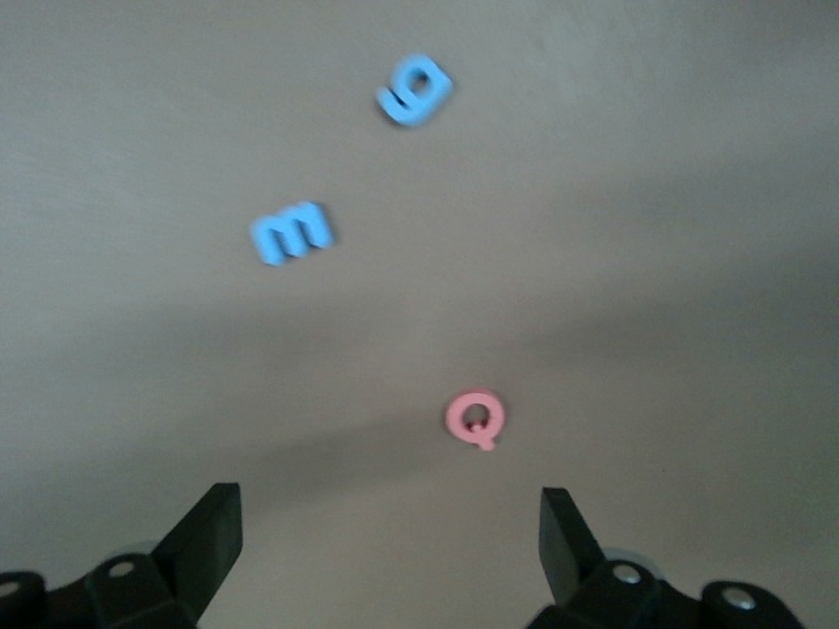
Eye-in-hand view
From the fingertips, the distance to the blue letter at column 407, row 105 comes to 185 mm.
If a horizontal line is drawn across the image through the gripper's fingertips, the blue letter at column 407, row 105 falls above it.
